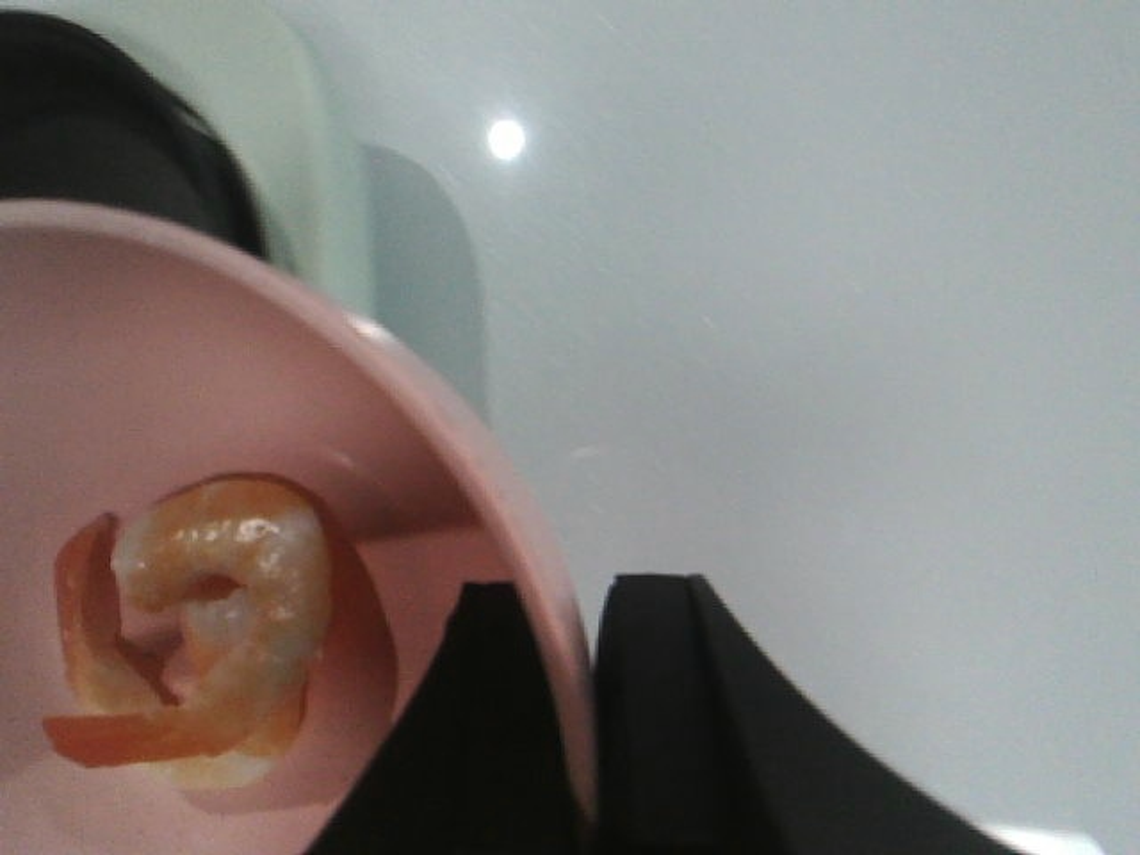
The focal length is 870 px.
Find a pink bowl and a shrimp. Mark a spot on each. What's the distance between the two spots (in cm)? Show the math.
Pink bowl: at (168, 360), depth ≈ 13.6 cm
Shrimp: at (232, 551), depth ≈ 14.1 cm
Offset across the image ≈ 3.1 cm
Depth offset = 14.1 - 13.6 = 0.5 cm
Total distance = √(offset across the image² + depth offset²) = √(3.1² + 0.5²) = 3.1 cm
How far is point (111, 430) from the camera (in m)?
0.143
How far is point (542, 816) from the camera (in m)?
0.075
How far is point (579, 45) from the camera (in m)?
0.272
